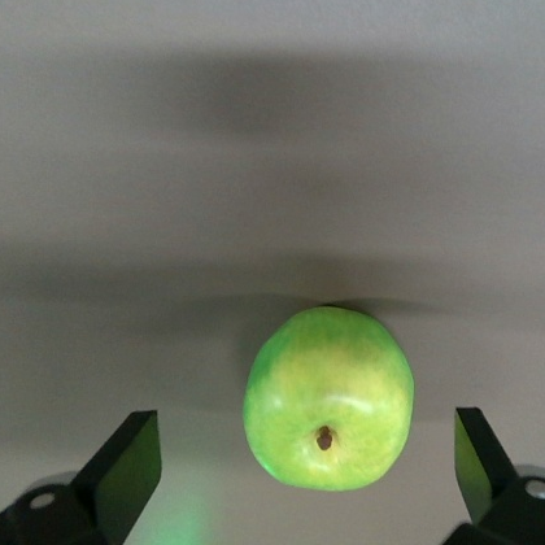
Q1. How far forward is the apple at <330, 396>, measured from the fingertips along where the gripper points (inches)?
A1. 2 in forward.

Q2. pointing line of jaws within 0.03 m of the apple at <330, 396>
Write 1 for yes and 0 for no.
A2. 1

